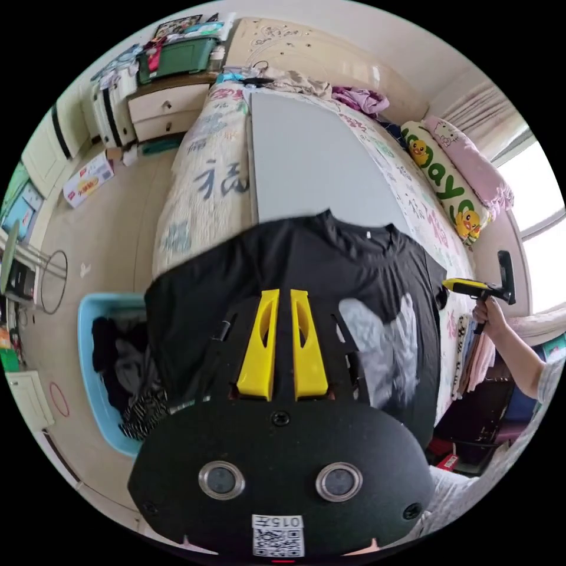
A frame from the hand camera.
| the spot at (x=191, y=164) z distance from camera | 10.8 inches |
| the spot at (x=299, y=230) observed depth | 10.7 inches |
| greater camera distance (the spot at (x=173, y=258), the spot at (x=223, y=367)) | the spot at (x=173, y=258) |
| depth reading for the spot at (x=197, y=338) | 8.3 inches |
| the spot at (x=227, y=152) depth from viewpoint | 11.9 inches |
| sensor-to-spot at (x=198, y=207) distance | 10.3 inches |
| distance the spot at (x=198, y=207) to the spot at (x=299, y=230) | 7.6 inches |
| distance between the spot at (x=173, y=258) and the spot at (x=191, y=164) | 9.2 inches |
